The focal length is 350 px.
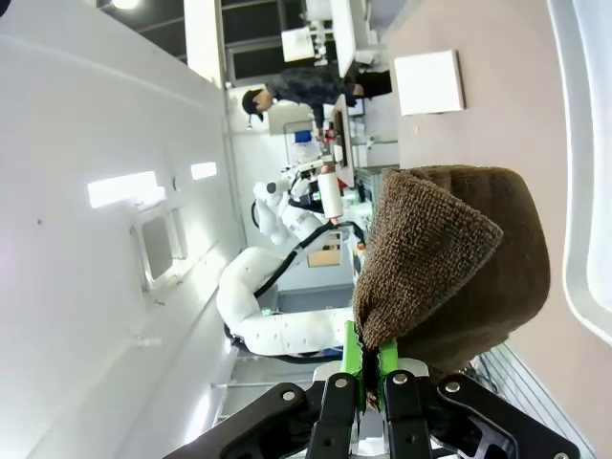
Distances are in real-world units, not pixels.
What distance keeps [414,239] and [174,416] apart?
3.362 m

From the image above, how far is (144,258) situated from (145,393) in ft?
3.691

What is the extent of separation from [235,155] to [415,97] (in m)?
5.450

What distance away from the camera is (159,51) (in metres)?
3.223

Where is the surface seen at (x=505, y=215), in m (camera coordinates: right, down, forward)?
(0.079, -0.009, 0.118)

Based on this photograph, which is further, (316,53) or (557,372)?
(316,53)

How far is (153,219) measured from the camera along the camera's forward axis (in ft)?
9.912

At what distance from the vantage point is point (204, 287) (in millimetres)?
4112

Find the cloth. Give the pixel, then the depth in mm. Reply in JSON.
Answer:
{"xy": [449, 259], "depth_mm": 112}

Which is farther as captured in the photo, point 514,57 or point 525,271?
point 514,57

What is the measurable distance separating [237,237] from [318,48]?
127.60 inches

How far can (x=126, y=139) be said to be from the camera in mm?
2615

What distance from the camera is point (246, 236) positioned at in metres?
5.999

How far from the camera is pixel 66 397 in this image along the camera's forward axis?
154.6 centimetres

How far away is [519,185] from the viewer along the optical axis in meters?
0.115

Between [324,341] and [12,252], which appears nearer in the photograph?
[324,341]

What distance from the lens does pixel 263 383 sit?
4.249 m

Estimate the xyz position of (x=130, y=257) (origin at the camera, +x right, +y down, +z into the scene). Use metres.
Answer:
(-1.361, 0.142, 2.568)
